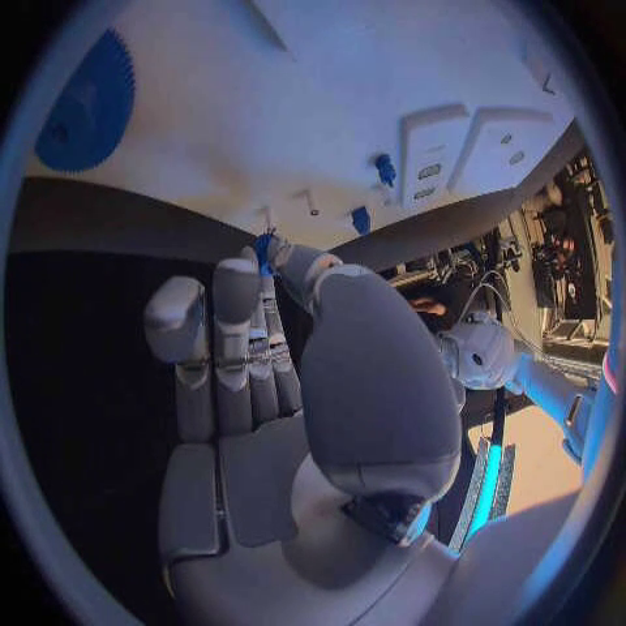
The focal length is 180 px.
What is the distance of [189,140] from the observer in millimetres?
65

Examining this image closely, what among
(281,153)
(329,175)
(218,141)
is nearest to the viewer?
(218,141)

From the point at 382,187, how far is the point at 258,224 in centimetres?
13.0

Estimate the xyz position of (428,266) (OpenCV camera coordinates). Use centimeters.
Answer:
(102.2, -31.5, 127.7)

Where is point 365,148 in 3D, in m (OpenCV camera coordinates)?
(0.042, -0.096, 0.103)

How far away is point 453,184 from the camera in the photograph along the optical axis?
0.143 m

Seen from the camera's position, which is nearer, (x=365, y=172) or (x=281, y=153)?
(x=281, y=153)

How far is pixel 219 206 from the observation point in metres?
0.125

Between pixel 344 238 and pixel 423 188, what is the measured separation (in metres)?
0.134

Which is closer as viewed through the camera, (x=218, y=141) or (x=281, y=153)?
(x=218, y=141)

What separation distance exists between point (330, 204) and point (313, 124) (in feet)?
0.292

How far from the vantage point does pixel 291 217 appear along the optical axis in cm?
17.4

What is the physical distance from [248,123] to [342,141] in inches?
2.42

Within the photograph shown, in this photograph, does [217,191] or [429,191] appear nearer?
[217,191]

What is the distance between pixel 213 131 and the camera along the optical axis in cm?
6.7

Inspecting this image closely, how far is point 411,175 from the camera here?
12.6 cm

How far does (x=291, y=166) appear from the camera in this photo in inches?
4.31

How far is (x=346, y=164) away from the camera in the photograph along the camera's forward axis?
0.389ft

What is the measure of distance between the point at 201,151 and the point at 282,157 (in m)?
0.052

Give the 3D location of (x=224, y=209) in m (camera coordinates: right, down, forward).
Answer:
(-0.071, -0.071, 0.131)

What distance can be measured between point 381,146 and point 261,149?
0.086 metres

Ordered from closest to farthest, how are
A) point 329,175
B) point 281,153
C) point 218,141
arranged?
point 218,141 < point 281,153 < point 329,175

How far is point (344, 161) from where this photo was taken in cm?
11.4
